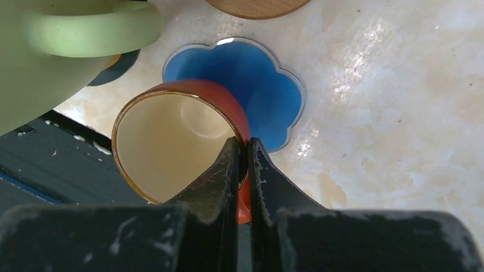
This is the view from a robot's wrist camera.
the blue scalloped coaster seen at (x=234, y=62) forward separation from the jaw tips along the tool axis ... 6 centimeters
